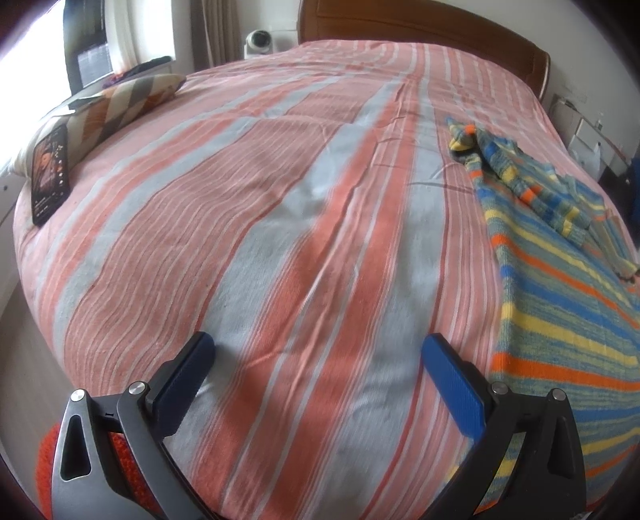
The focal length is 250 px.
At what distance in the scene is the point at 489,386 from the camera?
0.060 meters

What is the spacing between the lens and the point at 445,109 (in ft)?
1.127

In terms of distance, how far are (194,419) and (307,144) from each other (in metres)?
0.218

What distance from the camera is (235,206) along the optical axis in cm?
14.9

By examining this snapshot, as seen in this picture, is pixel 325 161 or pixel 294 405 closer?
pixel 294 405

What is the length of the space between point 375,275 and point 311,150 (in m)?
0.133

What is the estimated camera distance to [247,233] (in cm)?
13.6

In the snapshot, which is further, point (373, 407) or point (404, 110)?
point (404, 110)

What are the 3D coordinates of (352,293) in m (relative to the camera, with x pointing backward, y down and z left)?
(-0.117, 0.013, -0.017)

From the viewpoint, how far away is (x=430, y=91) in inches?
18.53

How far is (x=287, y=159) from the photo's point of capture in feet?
0.611

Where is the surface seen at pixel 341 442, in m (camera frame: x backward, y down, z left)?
(-0.078, 0.070, -0.010)

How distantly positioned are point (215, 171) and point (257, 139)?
2.40 inches

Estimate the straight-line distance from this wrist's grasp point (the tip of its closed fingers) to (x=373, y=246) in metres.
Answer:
0.055

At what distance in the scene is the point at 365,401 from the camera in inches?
3.47

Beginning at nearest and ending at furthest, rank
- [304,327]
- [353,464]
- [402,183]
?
[353,464] → [304,327] → [402,183]

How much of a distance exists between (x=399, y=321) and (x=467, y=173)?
0.578 feet

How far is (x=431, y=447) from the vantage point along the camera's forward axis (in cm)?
7.5

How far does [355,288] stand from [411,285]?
0.031 m

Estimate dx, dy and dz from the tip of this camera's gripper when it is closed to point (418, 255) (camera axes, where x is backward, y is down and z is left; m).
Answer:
(-0.002, -0.040, -0.058)

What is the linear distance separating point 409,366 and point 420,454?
0.041 metres

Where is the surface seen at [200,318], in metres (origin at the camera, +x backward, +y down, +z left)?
(-0.104, 0.025, 0.054)

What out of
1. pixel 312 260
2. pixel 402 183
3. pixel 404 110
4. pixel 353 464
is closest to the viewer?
pixel 353 464

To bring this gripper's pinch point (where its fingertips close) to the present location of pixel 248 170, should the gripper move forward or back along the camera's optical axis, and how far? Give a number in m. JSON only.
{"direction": "forward", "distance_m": 0.044}

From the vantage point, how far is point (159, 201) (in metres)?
0.150

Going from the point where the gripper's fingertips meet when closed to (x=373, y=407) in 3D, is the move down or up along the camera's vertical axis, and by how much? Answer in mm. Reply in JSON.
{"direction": "down", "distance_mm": 23}

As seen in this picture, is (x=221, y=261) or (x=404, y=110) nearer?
(x=221, y=261)
